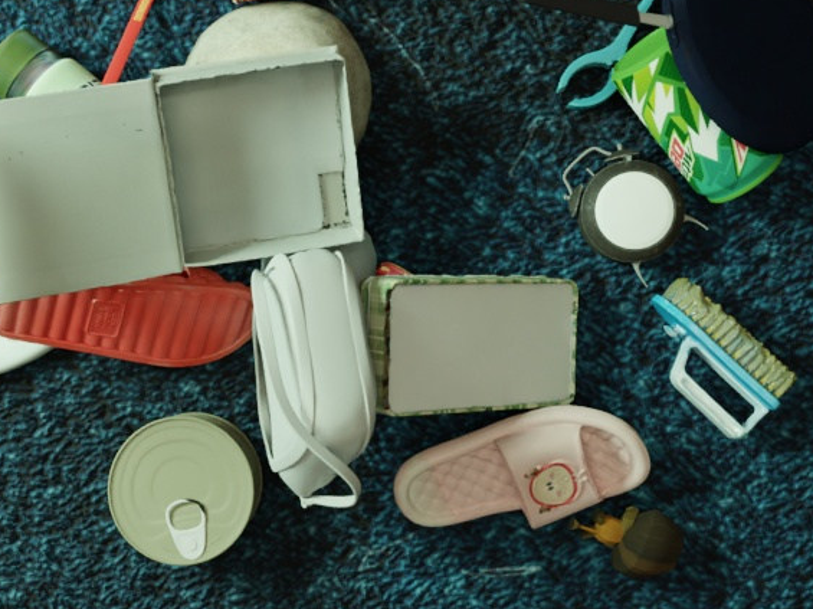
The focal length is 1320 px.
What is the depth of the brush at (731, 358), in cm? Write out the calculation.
Edge pixels: (653, 296), (774, 410)
Actual size across the line of sight ≈ 14.3 cm
Size in pixels = √((774 − 653)² + (410 − 296)²) = 166 px
Depth = focal length × actual size / size in pixels = 1320 × 14.3 / 166 = 113.7 cm
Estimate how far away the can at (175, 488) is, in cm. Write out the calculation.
Edge pixels: (107, 488), (262, 488)
Actual size across the line of sight ≈ 13.8 cm
Size in pixels = 262 − 107 = 155 px
Depth = focal length × actual size / size in pixels = 1320 × 13.8 / 155 = 117.5 cm
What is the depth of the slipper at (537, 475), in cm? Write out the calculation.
Edge pixels: (406, 517), (634, 430)
Actual size across the line of sight ≈ 21.0 cm
Size in pixels = √((634 − 406)² + (517 − 430)²) = 244 px
Depth = focal length × actual size / size in pixels = 1320 × 21.0 / 244 = 113.6 cm
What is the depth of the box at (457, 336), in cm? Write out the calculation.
Edge pixels: (368, 345), (576, 345)
Actual size across the line of sight ≈ 17.5 cm
Size in pixels = 576 − 368 = 208 px
Depth = focal length × actual size / size in pixels = 1320 × 17.5 / 208 = 111.1 cm
